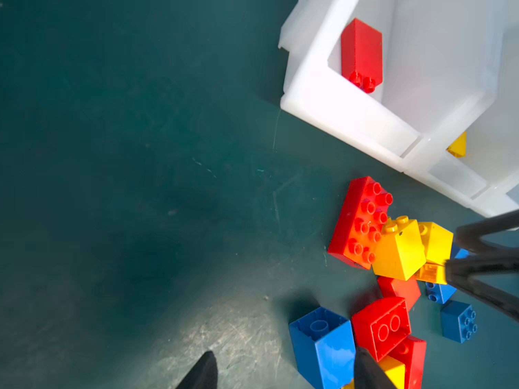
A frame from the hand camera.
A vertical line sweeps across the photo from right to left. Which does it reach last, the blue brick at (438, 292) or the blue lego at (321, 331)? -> The blue lego
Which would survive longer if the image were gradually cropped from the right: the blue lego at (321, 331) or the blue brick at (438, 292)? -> The blue lego
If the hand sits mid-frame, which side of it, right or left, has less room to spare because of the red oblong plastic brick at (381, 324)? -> Right
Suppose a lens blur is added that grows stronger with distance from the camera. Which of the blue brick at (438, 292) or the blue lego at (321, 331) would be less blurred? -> The blue lego
